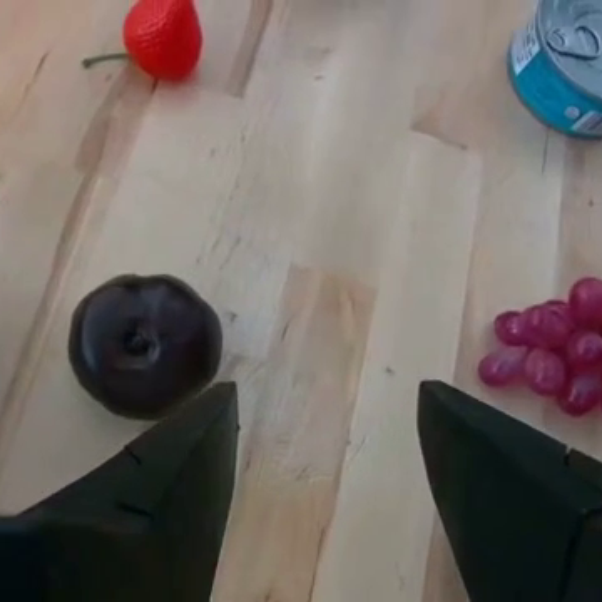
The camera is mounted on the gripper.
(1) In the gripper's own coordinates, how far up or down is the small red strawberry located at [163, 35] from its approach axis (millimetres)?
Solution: up 87 millimetres
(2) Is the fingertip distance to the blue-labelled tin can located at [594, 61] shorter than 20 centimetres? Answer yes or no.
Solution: no
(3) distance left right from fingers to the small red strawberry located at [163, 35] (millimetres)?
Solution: left 66 millimetres
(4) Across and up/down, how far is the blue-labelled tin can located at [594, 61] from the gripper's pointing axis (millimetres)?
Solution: right 152 millimetres, then up 80 millimetres
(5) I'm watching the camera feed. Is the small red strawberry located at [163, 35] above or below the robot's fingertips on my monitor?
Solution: above
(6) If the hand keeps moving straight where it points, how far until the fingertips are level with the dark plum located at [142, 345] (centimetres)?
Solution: 7.4 centimetres
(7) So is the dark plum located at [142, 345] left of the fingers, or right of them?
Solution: left
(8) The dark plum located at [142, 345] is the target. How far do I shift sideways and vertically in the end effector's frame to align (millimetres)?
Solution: left 59 millimetres, then down 21 millimetres
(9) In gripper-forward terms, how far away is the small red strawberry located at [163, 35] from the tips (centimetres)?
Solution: 17.8 centimetres
